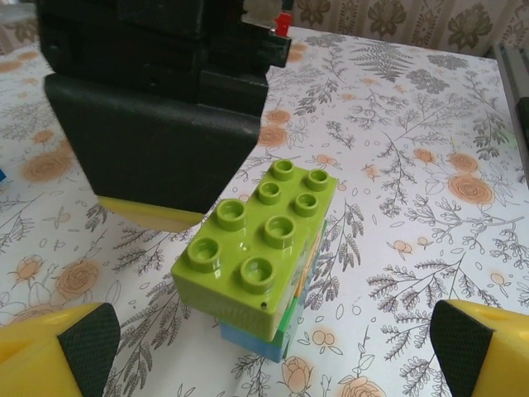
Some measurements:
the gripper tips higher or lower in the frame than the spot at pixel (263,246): lower
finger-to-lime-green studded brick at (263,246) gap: 0.02 metres
